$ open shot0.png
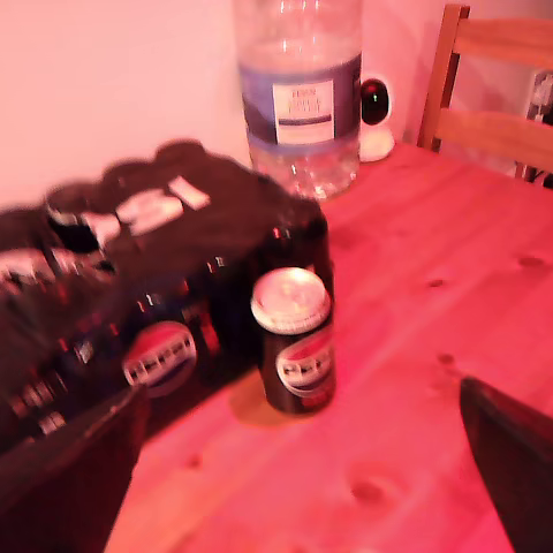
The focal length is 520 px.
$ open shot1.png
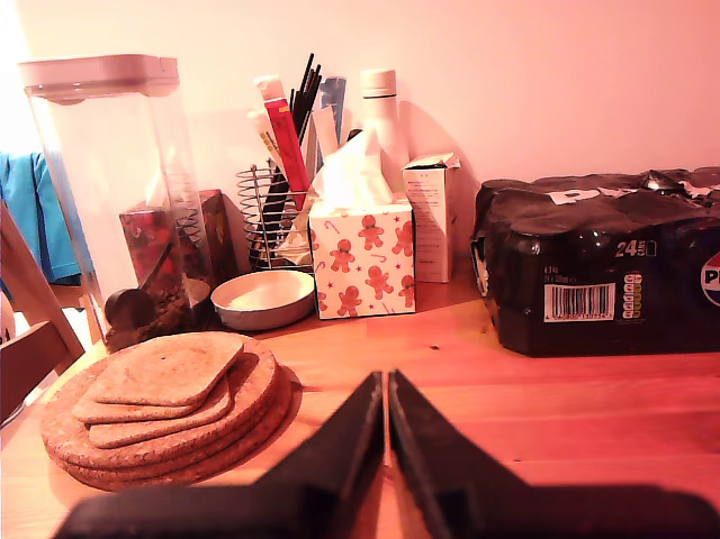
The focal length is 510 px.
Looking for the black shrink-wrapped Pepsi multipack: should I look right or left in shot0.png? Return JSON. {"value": "left"}
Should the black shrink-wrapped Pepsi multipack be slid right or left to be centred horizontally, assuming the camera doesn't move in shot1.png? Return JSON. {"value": "left"}
